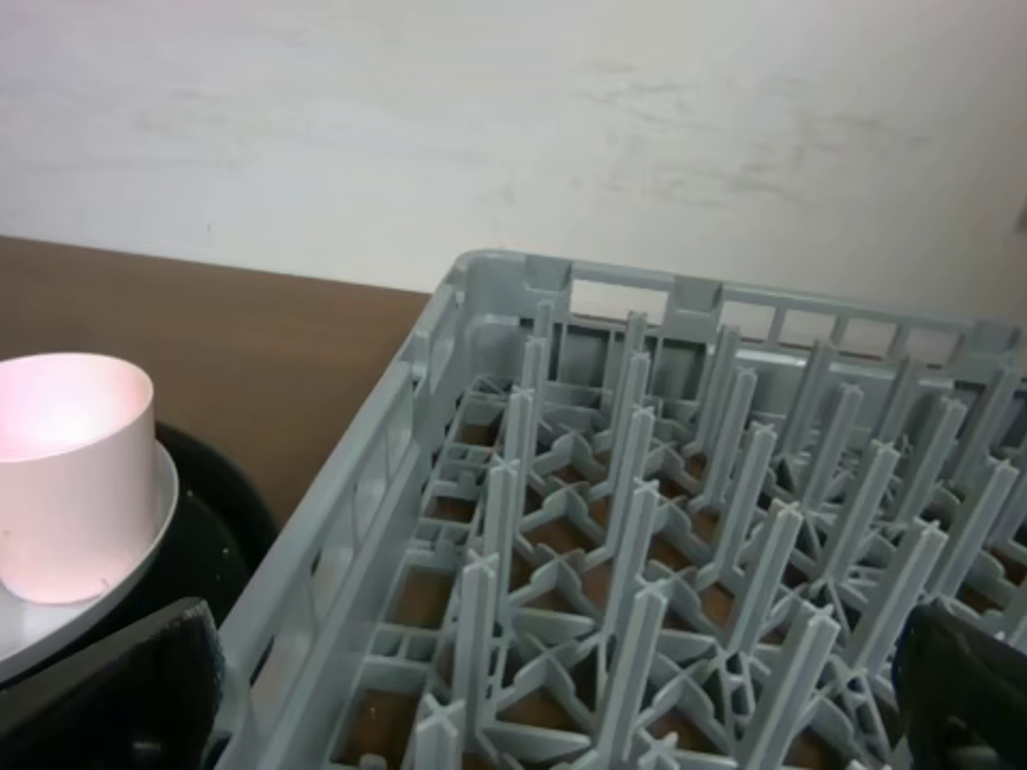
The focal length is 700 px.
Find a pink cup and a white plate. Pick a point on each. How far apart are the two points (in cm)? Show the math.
Pink cup: pixel (33, 430), depth ~ 28.7 cm
White plate: pixel (1, 632), depth ~ 27.3 cm
Gap across the image ~ 7.9 cm
Depth gap = 28.7 - 27.3 = 1.4 cm
Distance = sqrt(gap across the image**2 + depth gap**2) = sqrt(7.9**2 + 1.4**2) = 8.0 cm
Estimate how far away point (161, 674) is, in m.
0.083
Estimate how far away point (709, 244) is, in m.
0.590
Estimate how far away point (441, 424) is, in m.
0.381
